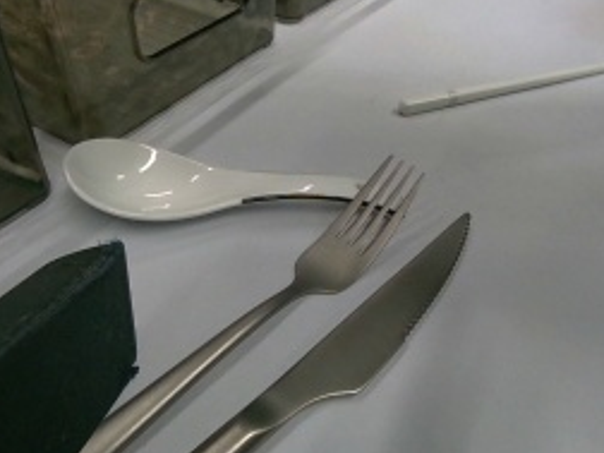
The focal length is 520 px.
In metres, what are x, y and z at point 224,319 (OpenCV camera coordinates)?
(-0.027, 0.032, 0.183)

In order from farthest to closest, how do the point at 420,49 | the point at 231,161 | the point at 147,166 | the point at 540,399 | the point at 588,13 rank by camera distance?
1. the point at 588,13
2. the point at 420,49
3. the point at 231,161
4. the point at 147,166
5. the point at 540,399

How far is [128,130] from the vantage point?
24.9 centimetres

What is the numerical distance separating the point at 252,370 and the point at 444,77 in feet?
0.738

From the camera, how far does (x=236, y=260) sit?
0.202 metres

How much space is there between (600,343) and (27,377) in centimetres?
18.8

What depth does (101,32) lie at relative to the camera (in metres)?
0.214

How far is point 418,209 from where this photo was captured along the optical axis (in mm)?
229

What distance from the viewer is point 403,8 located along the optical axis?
1.253 ft

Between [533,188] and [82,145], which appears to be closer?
[82,145]

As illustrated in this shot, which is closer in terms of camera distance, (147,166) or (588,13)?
(147,166)

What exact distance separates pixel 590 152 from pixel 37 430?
28.4 centimetres

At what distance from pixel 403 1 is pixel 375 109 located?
0.510 feet

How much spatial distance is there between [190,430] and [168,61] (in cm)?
17.3

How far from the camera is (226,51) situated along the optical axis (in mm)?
288

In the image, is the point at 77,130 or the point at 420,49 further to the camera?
the point at 420,49

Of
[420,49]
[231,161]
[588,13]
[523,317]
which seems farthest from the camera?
[588,13]

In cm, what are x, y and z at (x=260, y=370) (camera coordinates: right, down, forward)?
(-1.3, 4.7, 17.0)

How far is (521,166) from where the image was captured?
0.256m

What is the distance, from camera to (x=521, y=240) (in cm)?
21.9

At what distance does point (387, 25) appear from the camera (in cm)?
36.0

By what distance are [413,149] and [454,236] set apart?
62 mm

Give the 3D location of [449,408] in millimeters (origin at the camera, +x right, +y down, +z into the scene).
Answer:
(47, 58, 163)
